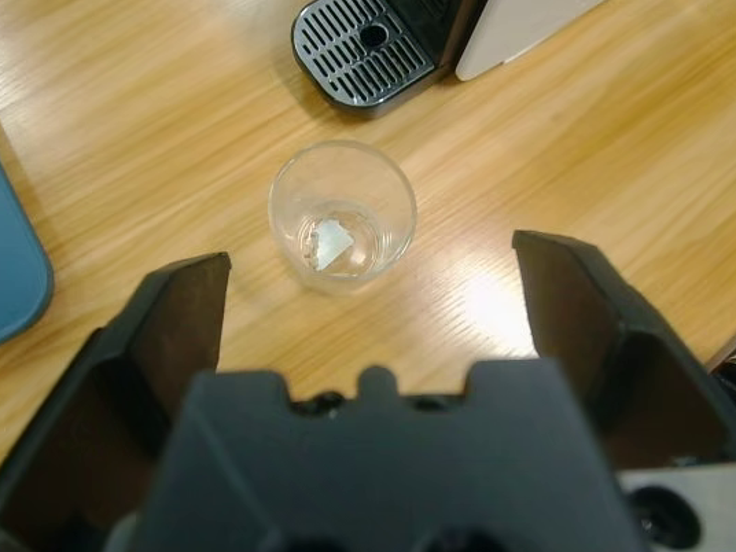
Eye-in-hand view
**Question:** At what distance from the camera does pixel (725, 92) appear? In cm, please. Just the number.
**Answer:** 33.3

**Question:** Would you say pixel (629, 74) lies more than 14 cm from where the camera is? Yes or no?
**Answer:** Yes

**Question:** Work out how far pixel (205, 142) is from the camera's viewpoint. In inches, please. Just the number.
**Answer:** 10.9

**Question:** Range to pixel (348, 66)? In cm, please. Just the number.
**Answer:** 27.4

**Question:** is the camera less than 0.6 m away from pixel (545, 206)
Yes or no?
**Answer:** Yes

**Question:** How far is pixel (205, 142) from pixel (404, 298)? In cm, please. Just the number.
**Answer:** 17.2

